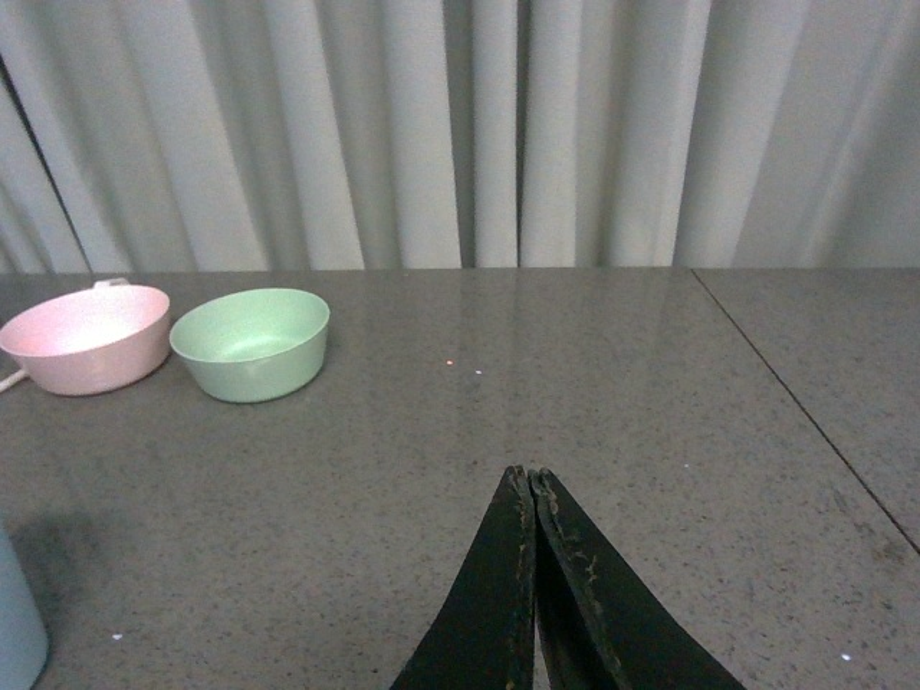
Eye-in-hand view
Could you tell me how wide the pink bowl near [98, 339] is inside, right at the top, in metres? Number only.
0.11
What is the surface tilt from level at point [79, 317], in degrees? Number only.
59
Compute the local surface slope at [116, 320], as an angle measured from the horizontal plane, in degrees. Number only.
58
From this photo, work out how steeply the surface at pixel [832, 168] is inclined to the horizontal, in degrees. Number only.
86
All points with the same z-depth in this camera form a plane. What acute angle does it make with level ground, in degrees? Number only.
59
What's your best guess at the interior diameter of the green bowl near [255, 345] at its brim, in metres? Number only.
0.11
